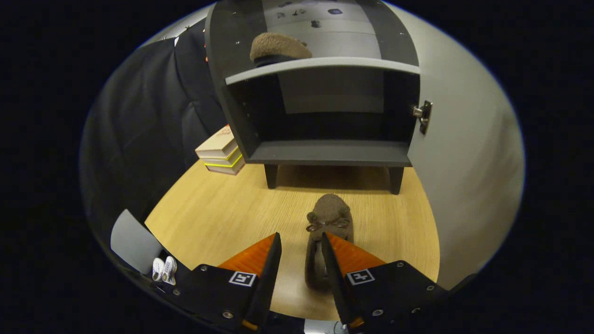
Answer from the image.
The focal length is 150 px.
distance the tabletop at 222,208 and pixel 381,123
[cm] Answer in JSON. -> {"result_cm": 49.1}
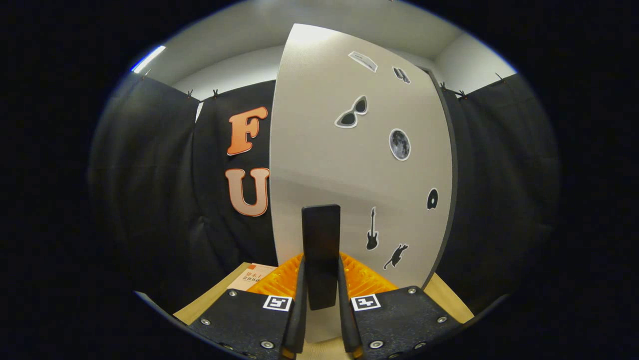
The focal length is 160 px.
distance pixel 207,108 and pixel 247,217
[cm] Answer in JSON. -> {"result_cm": 98.7}
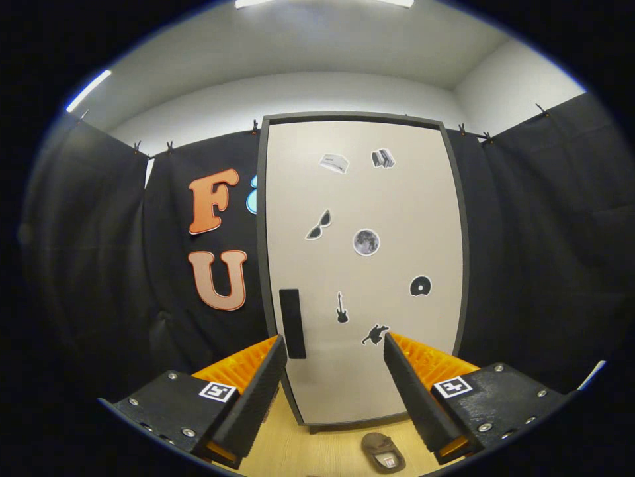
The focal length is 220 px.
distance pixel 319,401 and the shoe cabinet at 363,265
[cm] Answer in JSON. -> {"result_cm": 33.3}
